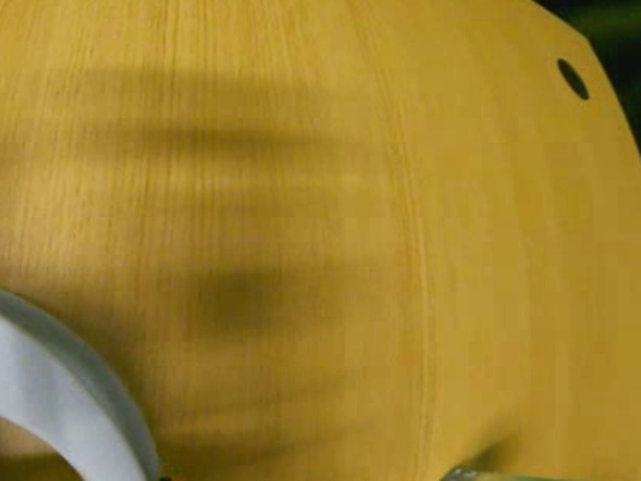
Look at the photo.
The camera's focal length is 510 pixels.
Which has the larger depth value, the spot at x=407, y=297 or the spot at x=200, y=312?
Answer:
Between the spot at x=200, y=312 and the spot at x=407, y=297, the one that lies farther from the camera is the spot at x=407, y=297.
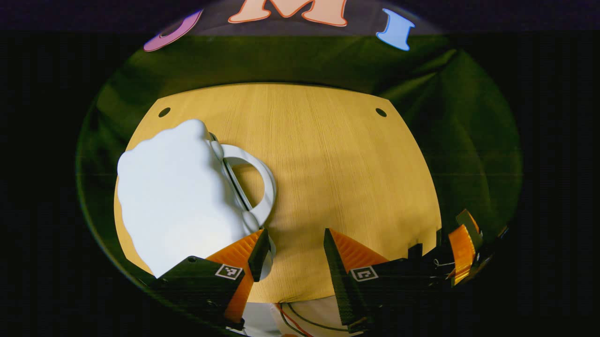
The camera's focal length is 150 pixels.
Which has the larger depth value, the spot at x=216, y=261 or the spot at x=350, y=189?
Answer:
Between the spot at x=350, y=189 and the spot at x=216, y=261, the one that lies farther from the camera is the spot at x=350, y=189.
